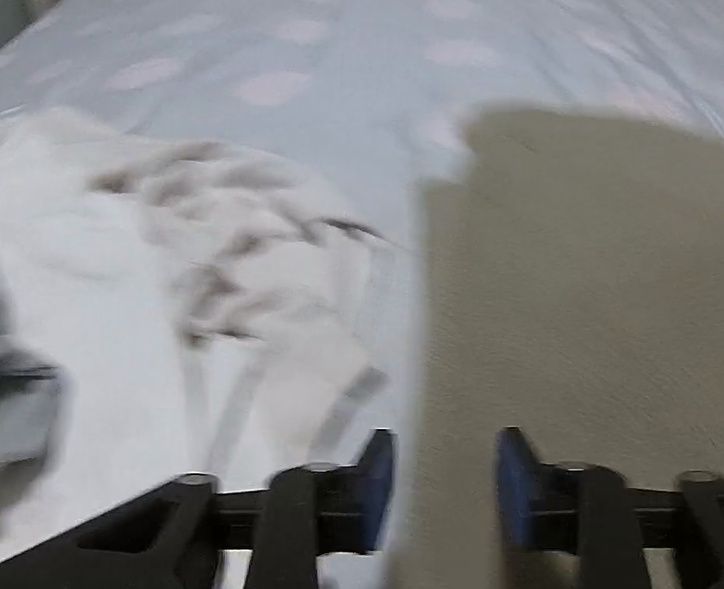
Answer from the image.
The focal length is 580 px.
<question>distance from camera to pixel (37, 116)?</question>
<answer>36.4 centimeters</answer>
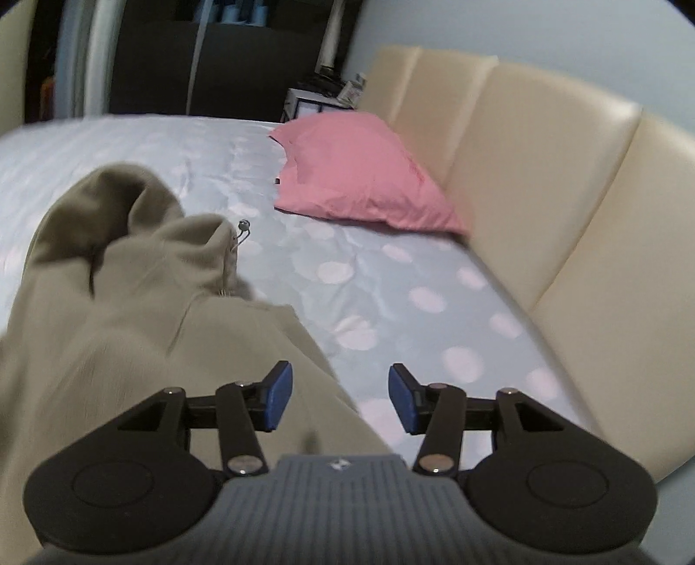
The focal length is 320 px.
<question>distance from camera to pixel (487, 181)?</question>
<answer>72.8 centimeters</answer>
